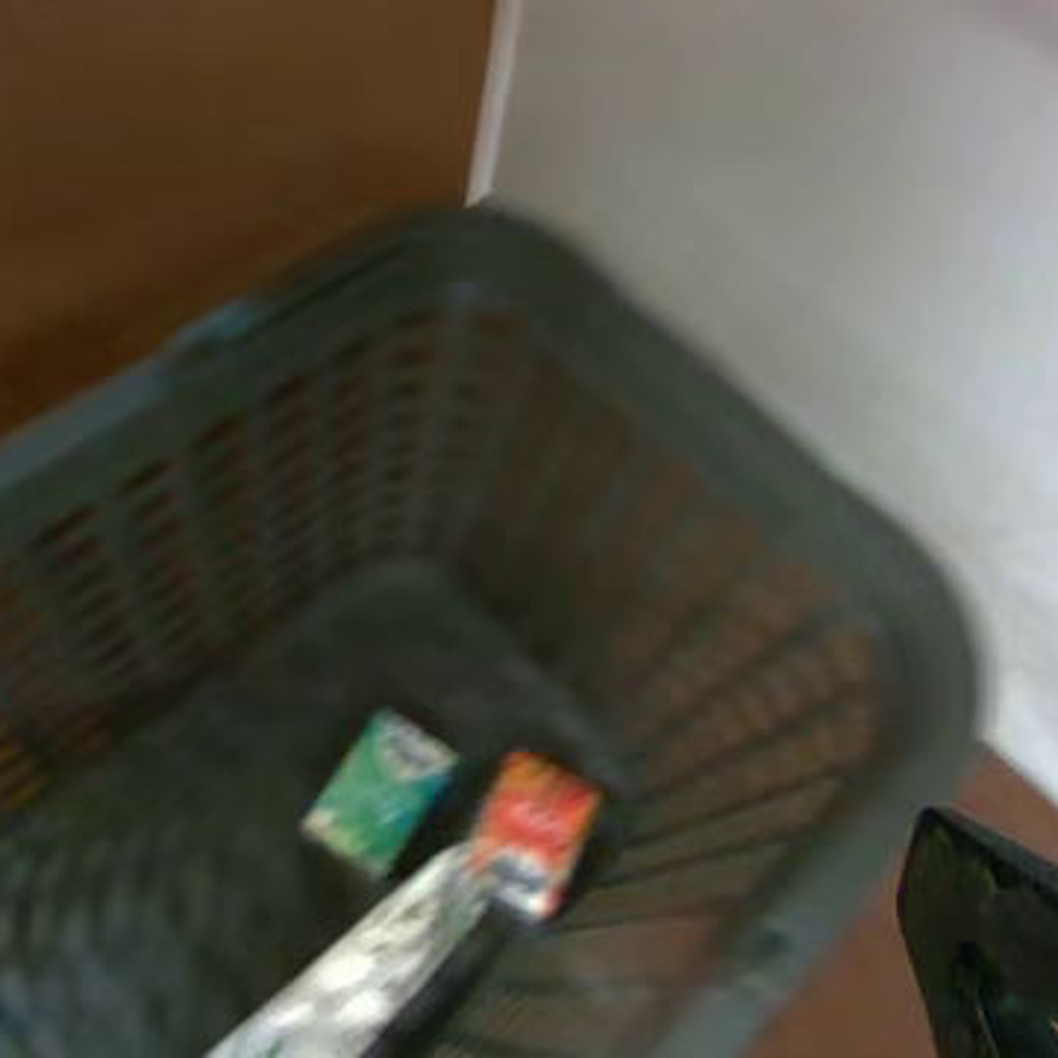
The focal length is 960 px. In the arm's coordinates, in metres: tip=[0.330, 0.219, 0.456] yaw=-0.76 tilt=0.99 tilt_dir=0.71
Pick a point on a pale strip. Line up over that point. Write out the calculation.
Pale strip: pixel (348, 985)
Where the gripper would land: (298, 1039)
Gap right in the picture: about 0.020 m
Gap up in the picture: about 0.020 m
Picture right, in the arm's axes = (cos(yaw), sin(yaw)) = (cos(-0.76), sin(-0.76)) = (0.725, -0.689)
Picture up, in the arm's axes = (-sin(yaw), cos(yaw)) = (0.689, 0.725)
Move = gap right * picture right + gap up * picture up = 0.020 * (0.725, -0.689) + 0.020 * (0.689, 0.725) = (0.028, 0.001) m
Goal = tip + move = (0.330, 0.219) + (0.028, 0.001) = (0.358, 0.220) m
Distance to move = sqrt(0.028^2 + 0.001^2) = 0.028 m
Lined up to begin with (within 0.02 m)? 0.028 >= 0.02, so no
